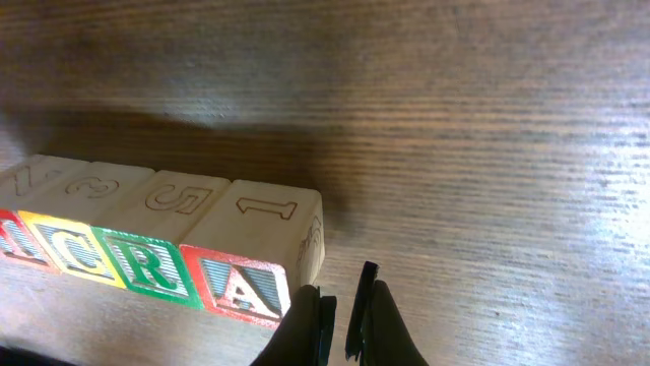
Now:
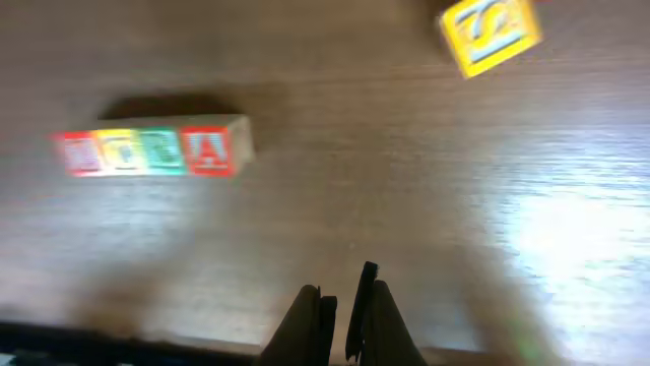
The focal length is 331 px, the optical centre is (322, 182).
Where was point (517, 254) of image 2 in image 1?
out of view
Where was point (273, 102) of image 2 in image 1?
[383, 172]
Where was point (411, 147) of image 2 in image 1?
out of view
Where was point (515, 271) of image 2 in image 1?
out of view
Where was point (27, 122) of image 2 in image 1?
out of view
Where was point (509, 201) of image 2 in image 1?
out of view
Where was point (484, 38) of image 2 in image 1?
out of view
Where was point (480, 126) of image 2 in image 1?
out of view
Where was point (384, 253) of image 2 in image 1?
out of view
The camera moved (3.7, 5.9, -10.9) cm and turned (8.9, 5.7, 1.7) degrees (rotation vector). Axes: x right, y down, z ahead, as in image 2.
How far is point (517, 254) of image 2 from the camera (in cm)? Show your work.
Same point in image 1: out of view, so can't triangulate
Estimated depth ≈ 21.1 cm
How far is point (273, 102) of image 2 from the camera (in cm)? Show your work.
Same point in image 1: (383, 172)
Lens distortion: small
Corrected for the turn = (383, 172) rotated by (-8.9, -5.7, -1.7) degrees = (350, 222)
Shift in y = 222 - 102 = 120 px
Pixels from centre = 222 - 182 = 40 px
Depth = (focal length * move down - pixels from centre * move ahead) / shift = (331 * 5.9 - 40 * (-10.9)) / 120 = (1952.9 - (-436)) / 120 = 2388.9 / 120 = 19.9 cm
